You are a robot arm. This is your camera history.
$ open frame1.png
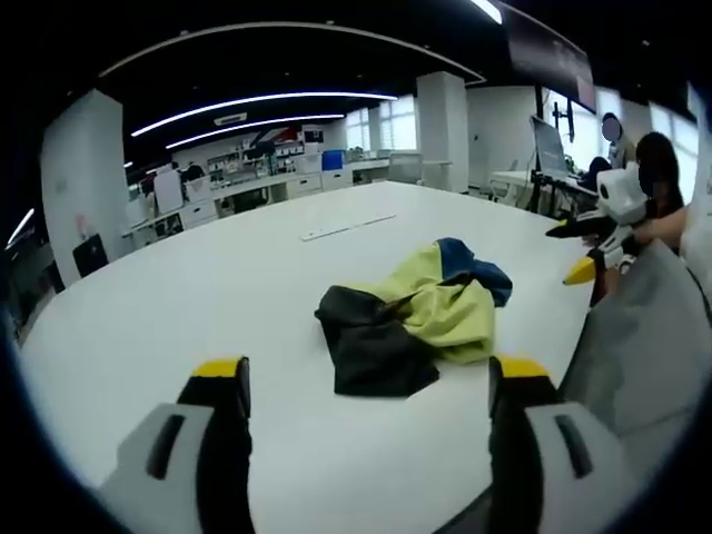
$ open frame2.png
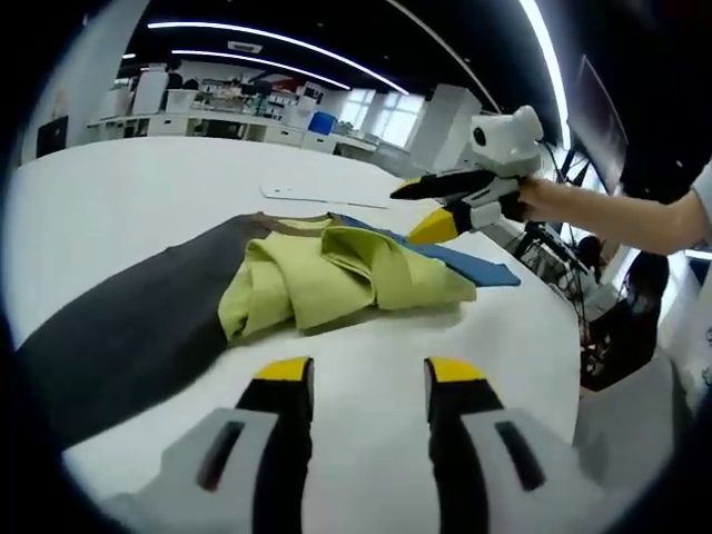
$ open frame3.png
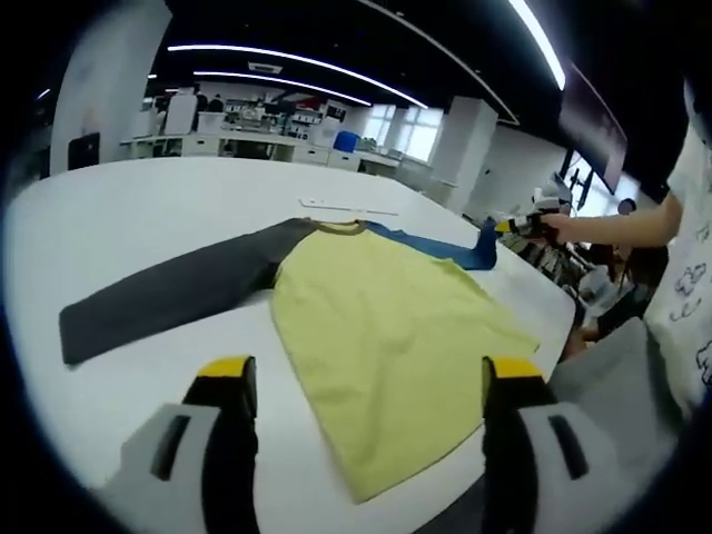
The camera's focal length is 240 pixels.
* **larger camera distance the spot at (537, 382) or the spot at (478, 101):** the spot at (478, 101)
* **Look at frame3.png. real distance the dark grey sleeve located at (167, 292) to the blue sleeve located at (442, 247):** 56cm
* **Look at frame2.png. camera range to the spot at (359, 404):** 14cm
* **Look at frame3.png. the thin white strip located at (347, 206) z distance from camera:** 63cm
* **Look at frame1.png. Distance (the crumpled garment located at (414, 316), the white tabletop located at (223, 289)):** 36cm
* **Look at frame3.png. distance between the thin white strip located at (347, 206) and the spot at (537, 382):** 61cm
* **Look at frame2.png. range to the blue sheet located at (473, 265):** 46cm
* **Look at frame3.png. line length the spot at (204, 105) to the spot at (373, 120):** 501cm
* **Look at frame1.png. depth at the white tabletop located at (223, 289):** 39cm
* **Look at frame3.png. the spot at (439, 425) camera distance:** 17cm
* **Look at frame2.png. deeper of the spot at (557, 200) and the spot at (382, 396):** the spot at (557, 200)
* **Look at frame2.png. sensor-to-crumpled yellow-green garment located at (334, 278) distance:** 20cm
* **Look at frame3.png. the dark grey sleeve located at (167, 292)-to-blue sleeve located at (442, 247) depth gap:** 37cm
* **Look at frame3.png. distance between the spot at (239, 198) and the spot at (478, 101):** 505cm
